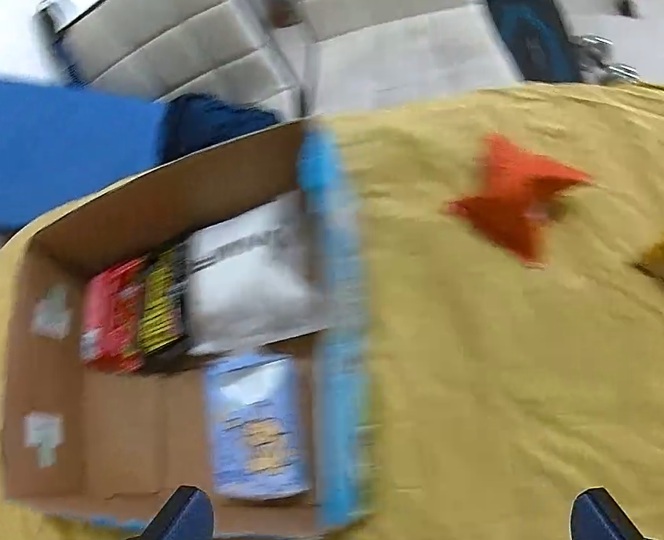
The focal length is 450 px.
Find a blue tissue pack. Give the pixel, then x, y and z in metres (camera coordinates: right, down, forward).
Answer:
(259,432), at (-0.050, 0.106, 0.285)

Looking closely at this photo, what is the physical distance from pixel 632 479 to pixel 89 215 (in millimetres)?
484

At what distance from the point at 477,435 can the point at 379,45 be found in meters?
0.878

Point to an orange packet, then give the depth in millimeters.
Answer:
(515, 198), 302 millimeters

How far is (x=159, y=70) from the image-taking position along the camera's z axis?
0.860 metres

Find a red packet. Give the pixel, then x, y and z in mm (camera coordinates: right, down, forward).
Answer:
[111,315], at (-210, 33, 392)

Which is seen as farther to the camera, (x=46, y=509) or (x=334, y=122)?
(x=334, y=122)

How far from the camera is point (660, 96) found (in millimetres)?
328

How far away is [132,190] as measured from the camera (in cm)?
34.8

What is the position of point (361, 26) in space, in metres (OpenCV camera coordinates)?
(0.048, -0.571, 0.943)

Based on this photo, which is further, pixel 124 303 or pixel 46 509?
pixel 124 303

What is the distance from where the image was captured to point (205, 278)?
1.073 feet

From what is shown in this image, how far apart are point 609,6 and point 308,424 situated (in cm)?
184.0

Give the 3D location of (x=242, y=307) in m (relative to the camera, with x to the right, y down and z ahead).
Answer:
(-0.063, 0.025, 0.314)

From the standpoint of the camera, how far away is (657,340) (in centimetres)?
25.6

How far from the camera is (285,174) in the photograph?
1.107 ft

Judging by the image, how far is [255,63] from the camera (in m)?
0.875

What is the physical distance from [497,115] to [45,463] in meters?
0.526

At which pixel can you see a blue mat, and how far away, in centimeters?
(51, 154), 68.1 centimeters

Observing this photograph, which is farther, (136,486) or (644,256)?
(136,486)

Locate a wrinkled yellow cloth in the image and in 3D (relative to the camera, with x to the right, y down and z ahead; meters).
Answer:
(577,417), at (0.164, 0.094, 0.259)

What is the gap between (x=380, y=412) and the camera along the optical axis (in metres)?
0.306

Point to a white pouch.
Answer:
(248,278)
